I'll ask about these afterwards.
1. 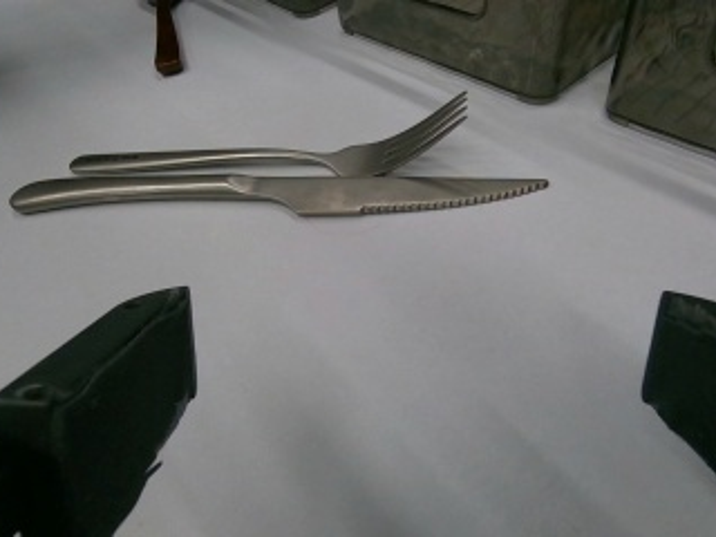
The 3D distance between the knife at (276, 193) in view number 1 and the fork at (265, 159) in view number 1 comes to 2.7 centimetres.
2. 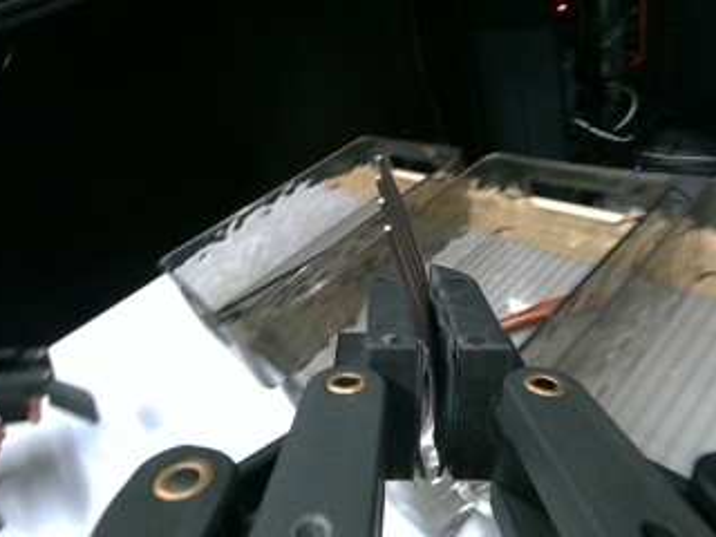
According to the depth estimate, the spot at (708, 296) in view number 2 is 31.9 centimetres from the camera.
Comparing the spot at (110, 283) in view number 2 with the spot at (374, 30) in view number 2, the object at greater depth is the spot at (374, 30) in view number 2.
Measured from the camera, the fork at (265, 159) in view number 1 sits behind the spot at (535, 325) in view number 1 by 7.1 centimetres.
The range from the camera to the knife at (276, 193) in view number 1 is 19.8 centimetres.
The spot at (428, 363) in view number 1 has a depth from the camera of 14.3 centimetres.
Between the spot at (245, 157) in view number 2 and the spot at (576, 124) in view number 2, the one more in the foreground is the spot at (245, 157) in view number 2.
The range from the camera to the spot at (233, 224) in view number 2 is 48.5 centimetres.
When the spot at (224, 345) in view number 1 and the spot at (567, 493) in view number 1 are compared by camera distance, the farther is the spot at (224, 345) in view number 1.
